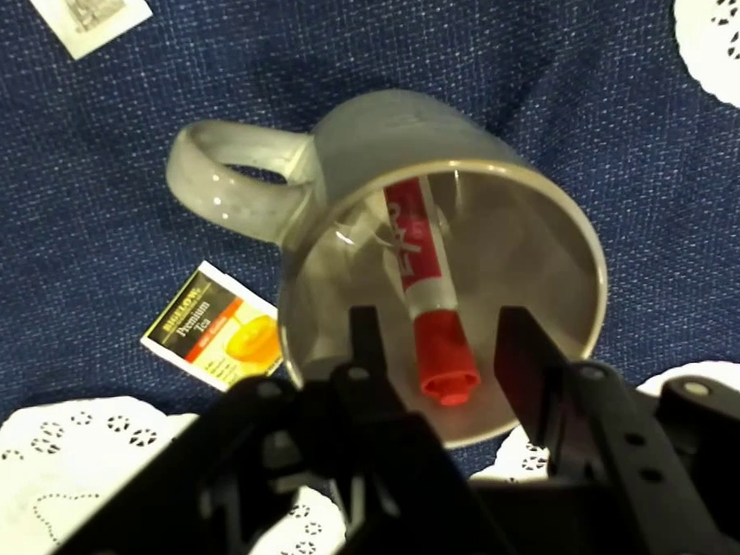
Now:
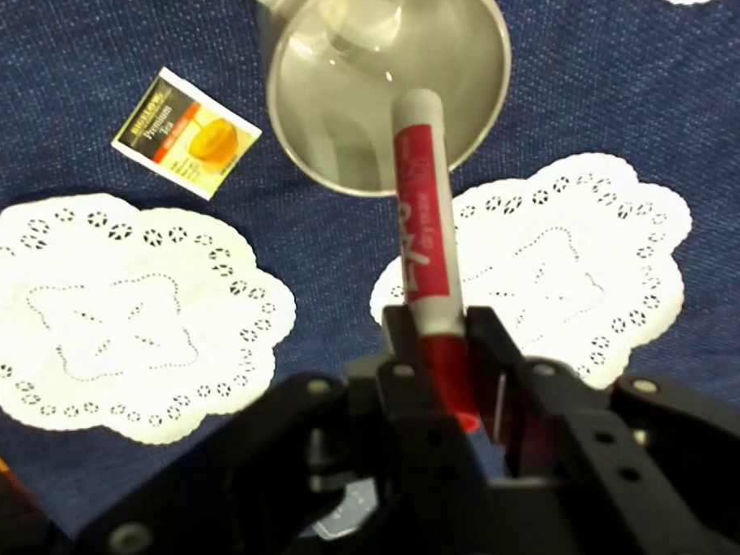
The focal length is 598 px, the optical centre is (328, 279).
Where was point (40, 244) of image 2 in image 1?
[52, 448]
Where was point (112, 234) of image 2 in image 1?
[133, 440]
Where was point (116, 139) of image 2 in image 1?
[146, 336]
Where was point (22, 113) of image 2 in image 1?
[46, 307]
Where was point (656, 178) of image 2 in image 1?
out of view
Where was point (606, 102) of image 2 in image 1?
[729, 302]
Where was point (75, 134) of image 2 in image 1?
[101, 329]
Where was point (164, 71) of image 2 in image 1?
[203, 265]
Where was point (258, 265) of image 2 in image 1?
hidden
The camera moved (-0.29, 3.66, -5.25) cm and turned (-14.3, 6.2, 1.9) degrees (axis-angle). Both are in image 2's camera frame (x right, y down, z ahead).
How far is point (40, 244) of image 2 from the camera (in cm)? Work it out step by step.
Same point in image 1: (52, 448)
Lens distortion: small
With the camera's turn undone = (52, 448) rotated by (14.3, -6.2, -1.9) degrees = (-14, 310)
Disparity in y = 310 - 244 = 66 px
Pixels from centre = 310 - 279 = 31 px
Depth = (focal length × move down - pixels from centre × move ahead) / disparity = (598 × 3.66 - 31 × (-5.25)) / 66 = (2188.68 - (-162.75)) / 66 = 2351.43 / 66 = 35.6 cm
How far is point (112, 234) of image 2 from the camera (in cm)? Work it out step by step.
Same point in image 1: (133, 440)
Lens distortion: small
With the camera's turn undone = (133, 440) rotated by (14.3, -6.2, -1.9) degrees = (70, 298)
Disparity in y = 298 - 234 = 64 px
Pixels from centre = 298 - 279 = 19 px
Depth = (focal length × move down - pixels from centre × move ahead) / disparity = (598 × 3.66 - 19 × (-5.25)) / 64 = (2188.68 - (-99.75)) / 64 = 2288.43 / 64 = 35.8 cm
